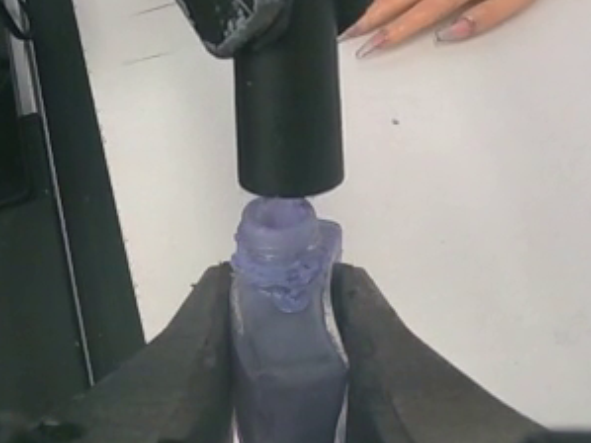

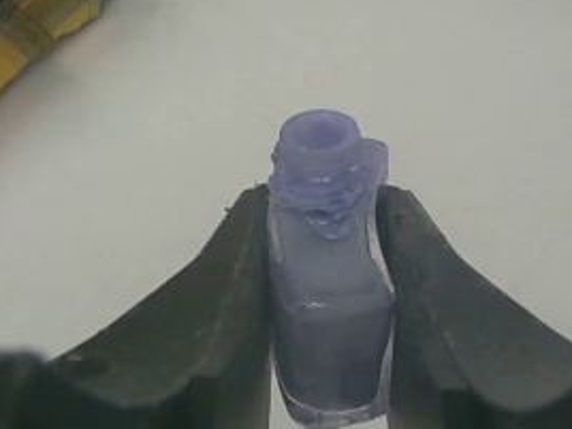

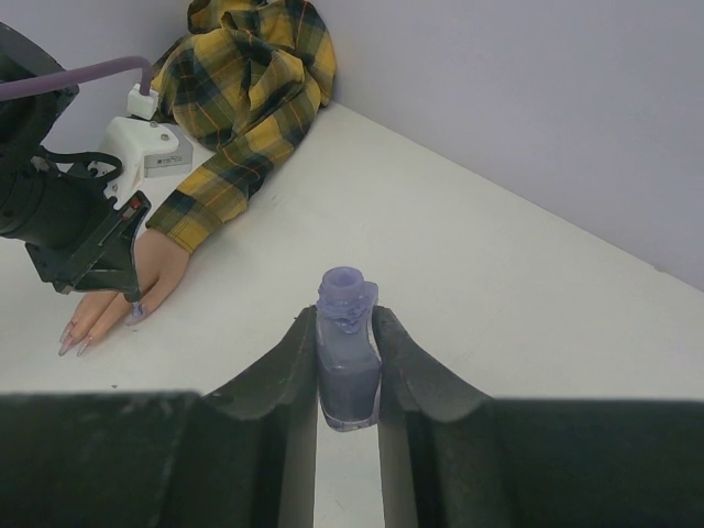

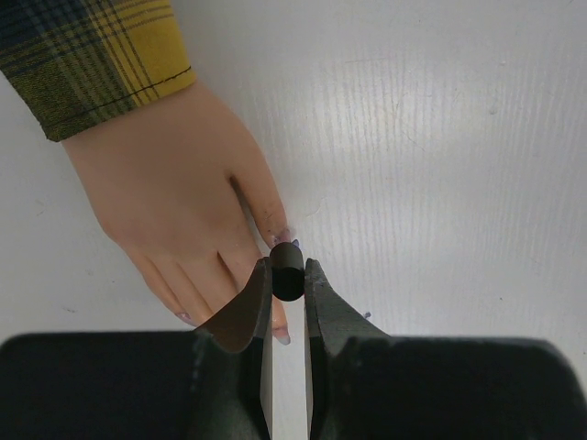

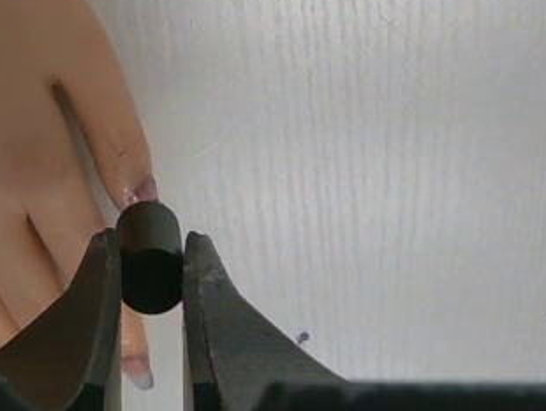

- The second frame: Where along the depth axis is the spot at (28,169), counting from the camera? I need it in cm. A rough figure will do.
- 51 cm.
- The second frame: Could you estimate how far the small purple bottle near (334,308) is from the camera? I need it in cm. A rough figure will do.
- 12 cm.
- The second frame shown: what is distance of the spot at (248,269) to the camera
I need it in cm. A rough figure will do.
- 11 cm.
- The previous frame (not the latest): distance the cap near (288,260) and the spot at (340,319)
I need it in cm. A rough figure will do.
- 6 cm.
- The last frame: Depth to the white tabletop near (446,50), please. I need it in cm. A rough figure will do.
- 22 cm.
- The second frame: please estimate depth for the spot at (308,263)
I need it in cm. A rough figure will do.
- 12 cm.
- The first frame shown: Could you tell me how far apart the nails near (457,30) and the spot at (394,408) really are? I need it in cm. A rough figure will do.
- 46 cm.
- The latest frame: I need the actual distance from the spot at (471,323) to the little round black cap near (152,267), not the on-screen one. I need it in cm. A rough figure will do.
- 15 cm.
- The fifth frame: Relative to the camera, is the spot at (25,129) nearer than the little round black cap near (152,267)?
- No.
